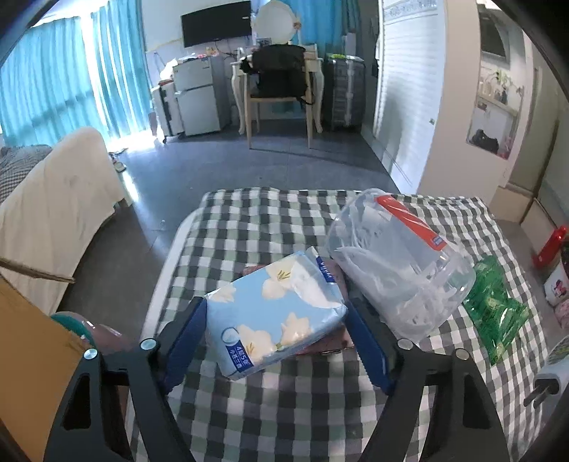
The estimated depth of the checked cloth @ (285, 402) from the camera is 99 millimeters.
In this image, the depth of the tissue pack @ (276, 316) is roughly 107 millimeters.
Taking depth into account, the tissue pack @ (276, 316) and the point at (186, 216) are 1087 millimeters apart.
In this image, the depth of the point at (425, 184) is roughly 841 millimeters.
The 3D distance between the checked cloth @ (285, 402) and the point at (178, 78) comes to 2320 millimeters.
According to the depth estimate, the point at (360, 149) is 1498 millimeters from the camera.
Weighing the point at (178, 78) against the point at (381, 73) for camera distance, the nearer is the point at (381, 73).
